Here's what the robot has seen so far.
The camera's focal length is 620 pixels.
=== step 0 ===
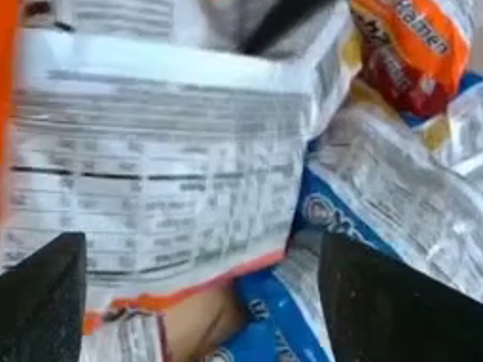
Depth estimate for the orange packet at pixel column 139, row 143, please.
15 cm.
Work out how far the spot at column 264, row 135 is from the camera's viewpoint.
19 cm.
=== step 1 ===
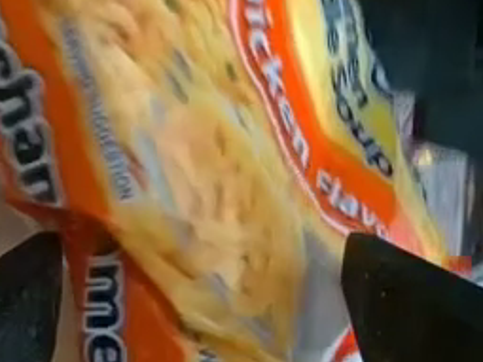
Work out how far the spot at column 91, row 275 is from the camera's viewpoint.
10 cm.
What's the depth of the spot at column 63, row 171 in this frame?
10 cm.
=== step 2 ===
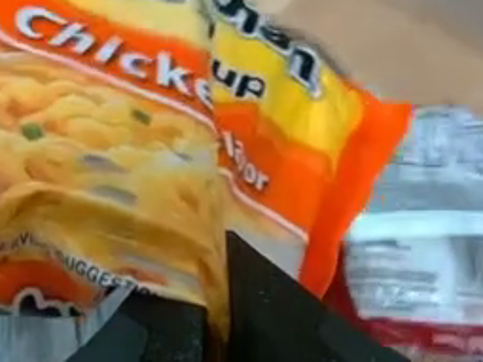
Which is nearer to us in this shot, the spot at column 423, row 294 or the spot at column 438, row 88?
The spot at column 423, row 294.
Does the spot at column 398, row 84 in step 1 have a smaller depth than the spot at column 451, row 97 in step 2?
Yes.
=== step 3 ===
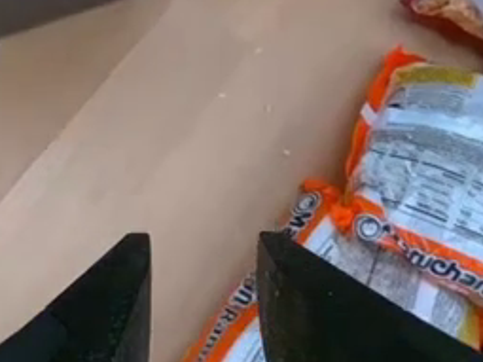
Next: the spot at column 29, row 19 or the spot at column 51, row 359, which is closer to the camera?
The spot at column 51, row 359.
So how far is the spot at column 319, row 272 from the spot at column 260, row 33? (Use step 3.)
26 cm.
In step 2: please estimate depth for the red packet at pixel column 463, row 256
25 cm.
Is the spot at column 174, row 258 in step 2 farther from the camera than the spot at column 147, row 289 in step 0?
No.
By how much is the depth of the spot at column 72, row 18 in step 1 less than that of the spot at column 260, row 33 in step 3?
24 cm.
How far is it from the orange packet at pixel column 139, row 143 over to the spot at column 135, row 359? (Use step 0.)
7 cm.
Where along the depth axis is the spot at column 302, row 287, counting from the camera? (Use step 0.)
26 cm.
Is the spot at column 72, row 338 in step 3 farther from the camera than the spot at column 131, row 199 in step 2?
No.
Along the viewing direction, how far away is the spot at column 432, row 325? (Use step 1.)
8 cm.
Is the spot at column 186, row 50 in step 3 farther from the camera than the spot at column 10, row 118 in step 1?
Yes.
